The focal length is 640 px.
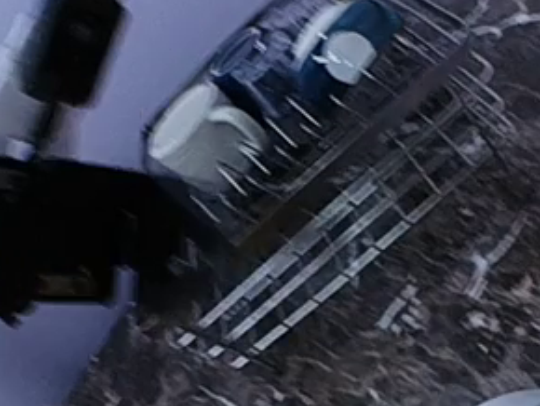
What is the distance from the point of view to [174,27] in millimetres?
823

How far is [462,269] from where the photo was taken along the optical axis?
0.409 metres

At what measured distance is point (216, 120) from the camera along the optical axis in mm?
637

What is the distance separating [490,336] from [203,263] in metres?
0.195

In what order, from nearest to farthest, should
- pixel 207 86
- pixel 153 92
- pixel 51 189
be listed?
pixel 51 189 → pixel 207 86 → pixel 153 92

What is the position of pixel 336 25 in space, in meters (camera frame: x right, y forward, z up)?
(0.051, 0.504, 0.145)

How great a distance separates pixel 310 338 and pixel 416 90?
20.9 centimetres

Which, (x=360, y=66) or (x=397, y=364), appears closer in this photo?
(x=397, y=364)

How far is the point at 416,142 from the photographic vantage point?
1.759 feet

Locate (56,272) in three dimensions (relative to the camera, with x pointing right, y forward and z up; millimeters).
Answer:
(-98, 281, -30)

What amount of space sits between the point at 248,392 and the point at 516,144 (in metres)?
0.283

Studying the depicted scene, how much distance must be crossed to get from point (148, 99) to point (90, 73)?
0.562m

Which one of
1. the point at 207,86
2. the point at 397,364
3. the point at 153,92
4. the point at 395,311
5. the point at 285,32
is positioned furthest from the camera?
the point at 153,92

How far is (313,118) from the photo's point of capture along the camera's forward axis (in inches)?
21.00

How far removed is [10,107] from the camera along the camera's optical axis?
26.6 cm

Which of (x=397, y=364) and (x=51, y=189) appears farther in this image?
(x=397, y=364)

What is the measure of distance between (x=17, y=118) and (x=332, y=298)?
0.296 m

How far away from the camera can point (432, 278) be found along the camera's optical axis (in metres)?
0.423

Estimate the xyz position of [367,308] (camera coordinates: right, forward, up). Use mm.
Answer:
(70, 452, -76)

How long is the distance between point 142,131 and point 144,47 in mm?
126

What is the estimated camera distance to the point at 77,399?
0.725 metres

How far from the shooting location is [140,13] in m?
0.800
